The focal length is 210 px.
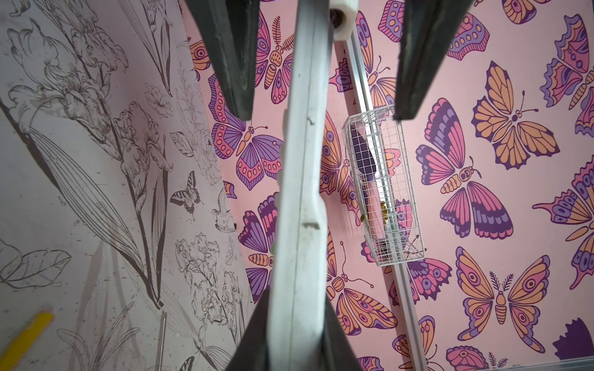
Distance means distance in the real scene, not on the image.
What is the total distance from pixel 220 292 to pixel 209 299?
43 millimetres

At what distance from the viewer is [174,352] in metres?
0.287

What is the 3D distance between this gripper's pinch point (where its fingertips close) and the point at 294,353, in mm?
32

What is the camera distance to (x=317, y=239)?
0.220ft

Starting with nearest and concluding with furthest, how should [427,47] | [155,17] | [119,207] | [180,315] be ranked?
[427,47] < [119,207] < [180,315] < [155,17]

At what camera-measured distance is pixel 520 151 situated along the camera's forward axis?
0.531m

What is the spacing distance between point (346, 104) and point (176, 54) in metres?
0.413

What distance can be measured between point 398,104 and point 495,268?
2.392 ft

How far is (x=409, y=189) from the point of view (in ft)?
1.800

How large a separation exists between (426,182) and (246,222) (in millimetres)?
498

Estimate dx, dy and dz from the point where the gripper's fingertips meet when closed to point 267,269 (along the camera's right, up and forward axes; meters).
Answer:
(-0.068, -0.187, 0.505)

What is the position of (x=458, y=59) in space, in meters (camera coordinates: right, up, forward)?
(0.420, 0.285, 0.524)

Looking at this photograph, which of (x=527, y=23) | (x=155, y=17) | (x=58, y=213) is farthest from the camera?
(x=527, y=23)

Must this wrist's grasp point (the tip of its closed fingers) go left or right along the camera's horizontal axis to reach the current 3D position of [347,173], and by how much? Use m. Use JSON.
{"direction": "right", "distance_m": 0.152}

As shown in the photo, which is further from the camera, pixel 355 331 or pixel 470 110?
pixel 355 331

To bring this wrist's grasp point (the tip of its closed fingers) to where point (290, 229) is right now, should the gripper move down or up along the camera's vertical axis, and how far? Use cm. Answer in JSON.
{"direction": "up", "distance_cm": 3.6}

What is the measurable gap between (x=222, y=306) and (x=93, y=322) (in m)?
0.250

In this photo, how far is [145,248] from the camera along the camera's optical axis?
0.917 feet

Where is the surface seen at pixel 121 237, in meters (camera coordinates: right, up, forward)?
(-0.204, -0.064, 0.251)

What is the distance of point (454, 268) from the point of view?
56.2 cm

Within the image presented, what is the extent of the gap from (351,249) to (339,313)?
0.592 feet

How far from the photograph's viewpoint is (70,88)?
0.231 m

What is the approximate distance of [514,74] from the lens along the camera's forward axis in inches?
20.39

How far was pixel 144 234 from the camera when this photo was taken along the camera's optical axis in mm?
281

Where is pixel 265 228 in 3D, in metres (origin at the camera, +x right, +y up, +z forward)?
(-0.074, -0.127, 0.590)

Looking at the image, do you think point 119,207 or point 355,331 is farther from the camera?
point 355,331

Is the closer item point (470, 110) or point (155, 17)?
point (155, 17)
